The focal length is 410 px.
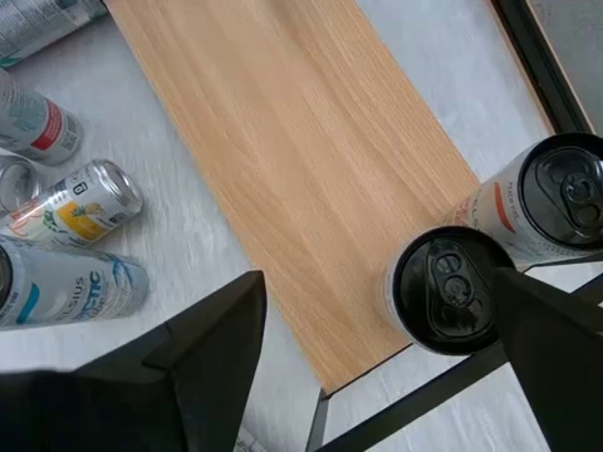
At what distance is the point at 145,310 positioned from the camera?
384 mm

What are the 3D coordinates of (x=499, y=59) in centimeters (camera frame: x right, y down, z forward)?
(19.6, -16.5, 38.7)

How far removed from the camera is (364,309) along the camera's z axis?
0.318 meters

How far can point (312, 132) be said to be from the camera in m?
0.349

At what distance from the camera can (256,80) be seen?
36.2 cm

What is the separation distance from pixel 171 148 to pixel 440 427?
35.4cm

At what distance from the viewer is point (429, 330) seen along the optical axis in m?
0.164

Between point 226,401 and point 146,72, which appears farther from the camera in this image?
point 146,72

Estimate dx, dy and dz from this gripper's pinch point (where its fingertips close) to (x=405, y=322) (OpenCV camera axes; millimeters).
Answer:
(23, 21, 58)

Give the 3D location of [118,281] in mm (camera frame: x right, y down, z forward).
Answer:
(-143, 44, 335)

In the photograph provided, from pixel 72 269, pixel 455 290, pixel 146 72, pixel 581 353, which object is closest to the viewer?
pixel 581 353

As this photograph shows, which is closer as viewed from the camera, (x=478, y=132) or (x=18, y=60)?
(x=478, y=132)

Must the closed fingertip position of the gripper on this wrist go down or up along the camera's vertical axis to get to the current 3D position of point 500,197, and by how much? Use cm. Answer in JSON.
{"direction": "up", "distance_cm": 3.2}

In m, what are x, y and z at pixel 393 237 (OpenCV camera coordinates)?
(0.075, 0.010, 0.326)

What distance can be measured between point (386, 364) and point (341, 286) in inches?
3.45

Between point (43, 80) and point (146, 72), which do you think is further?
point (43, 80)

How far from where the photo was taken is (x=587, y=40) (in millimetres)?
1228

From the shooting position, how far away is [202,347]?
0.070 metres

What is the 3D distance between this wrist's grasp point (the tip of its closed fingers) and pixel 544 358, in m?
0.042

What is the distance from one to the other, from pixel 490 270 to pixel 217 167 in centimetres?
24.8

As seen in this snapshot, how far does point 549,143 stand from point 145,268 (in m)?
0.344

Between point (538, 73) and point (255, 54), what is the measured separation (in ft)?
0.880

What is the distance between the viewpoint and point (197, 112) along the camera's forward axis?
1.190ft

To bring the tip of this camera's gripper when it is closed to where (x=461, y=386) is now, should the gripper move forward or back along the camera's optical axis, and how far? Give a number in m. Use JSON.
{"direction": "forward", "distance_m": 0.065}

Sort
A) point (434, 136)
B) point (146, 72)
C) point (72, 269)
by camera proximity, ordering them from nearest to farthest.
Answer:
point (72, 269), point (434, 136), point (146, 72)

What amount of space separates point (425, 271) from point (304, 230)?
175 millimetres

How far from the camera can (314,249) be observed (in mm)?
331
